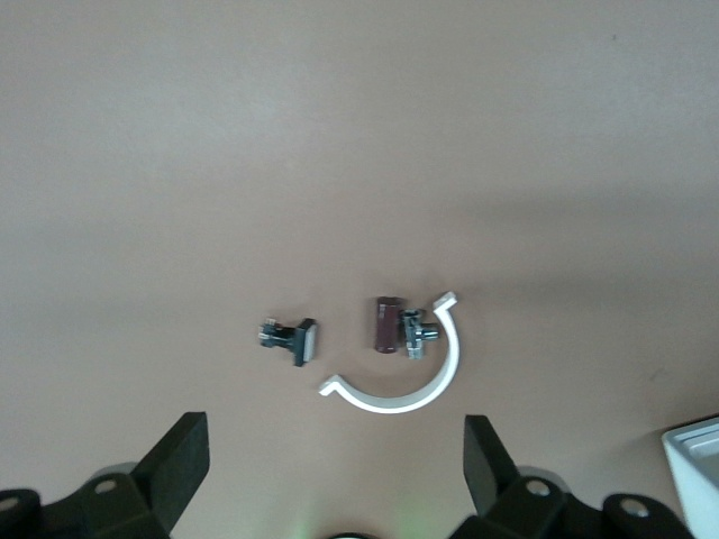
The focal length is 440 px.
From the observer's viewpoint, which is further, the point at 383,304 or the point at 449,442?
the point at 449,442

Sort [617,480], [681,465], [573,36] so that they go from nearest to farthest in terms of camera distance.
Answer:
[573,36] → [681,465] → [617,480]

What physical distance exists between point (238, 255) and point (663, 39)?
49.6cm

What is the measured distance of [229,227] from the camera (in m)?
0.502

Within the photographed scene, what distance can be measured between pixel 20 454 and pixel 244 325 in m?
0.388

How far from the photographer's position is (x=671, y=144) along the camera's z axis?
451mm

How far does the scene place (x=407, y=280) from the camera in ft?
1.662

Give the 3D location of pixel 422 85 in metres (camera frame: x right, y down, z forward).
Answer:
(0.062, -0.195, 0.450)

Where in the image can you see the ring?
(416,403)

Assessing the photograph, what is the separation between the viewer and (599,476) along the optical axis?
0.563 metres

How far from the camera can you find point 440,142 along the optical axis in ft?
1.522

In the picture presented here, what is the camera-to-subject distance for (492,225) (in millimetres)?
484

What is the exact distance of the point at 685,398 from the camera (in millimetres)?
528

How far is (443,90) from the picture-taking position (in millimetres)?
450

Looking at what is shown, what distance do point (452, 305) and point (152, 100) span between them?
0.405 m

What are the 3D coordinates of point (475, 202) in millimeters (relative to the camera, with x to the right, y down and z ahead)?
(124, -79, 479)

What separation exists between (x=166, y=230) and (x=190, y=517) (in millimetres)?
414

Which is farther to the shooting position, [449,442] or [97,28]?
[449,442]
